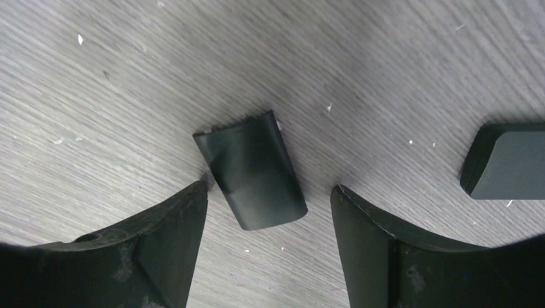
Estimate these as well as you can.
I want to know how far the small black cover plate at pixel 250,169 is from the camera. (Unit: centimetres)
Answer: 13.3 cm.
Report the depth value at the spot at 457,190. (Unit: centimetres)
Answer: 15.0 cm.
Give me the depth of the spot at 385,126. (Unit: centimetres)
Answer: 12.8 cm.
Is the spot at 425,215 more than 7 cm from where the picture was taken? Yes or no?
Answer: Yes.
